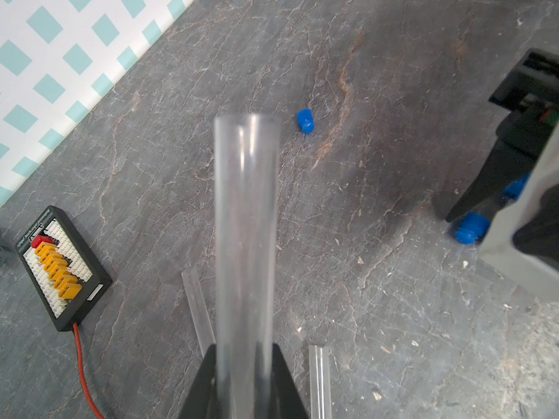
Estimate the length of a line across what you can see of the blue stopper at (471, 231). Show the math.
Actual size ~ 2.5 cm
Endpoints: (465, 244), (480, 215)
Size in pixels = sqrt((480 - 465)**2 + (244 - 215)**2) = 33 px
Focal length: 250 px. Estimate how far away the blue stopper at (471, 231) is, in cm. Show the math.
Distance = focal length * actual size / size in pixels = 250 * 2.5 / 33 = 18.9 cm
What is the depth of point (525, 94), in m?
0.143
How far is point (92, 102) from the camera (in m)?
0.432
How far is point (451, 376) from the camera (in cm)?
17.8
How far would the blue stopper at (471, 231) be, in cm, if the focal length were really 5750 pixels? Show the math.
Distance = focal length * actual size / size in pixels = 5750 * 2.5 / 33 = 435.6 cm
